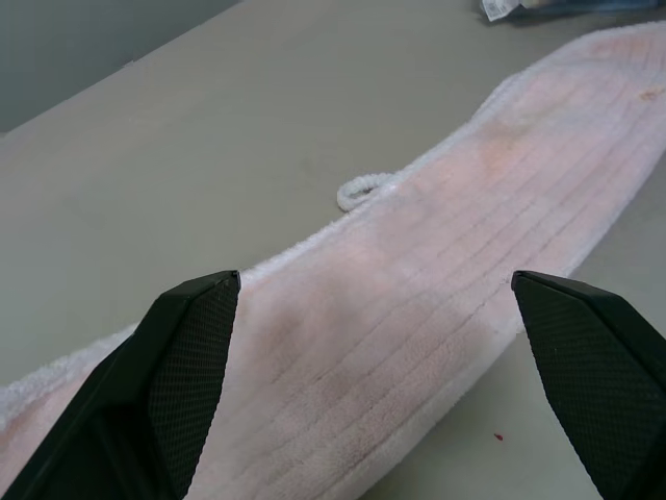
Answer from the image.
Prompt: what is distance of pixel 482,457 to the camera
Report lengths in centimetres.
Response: About 14.0 cm.

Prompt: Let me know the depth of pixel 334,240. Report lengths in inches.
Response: 8.1 in or so.

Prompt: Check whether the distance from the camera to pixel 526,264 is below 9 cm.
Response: Nope.

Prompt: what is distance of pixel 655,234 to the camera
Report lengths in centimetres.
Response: Around 19.7 cm.

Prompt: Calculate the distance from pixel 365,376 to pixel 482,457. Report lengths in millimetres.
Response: The distance is about 49 mm.

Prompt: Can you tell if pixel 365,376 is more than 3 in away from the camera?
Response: Yep.

